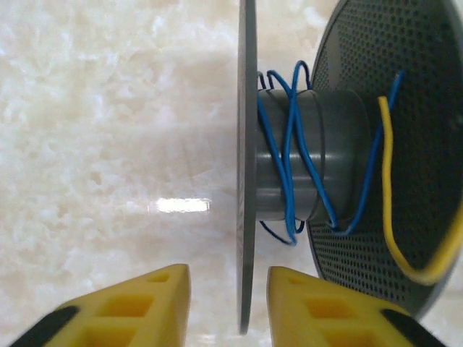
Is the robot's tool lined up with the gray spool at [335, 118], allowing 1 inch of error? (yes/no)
No.
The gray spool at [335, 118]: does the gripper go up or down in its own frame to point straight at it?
Up.
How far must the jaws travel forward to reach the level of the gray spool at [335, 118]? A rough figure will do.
6 centimetres.
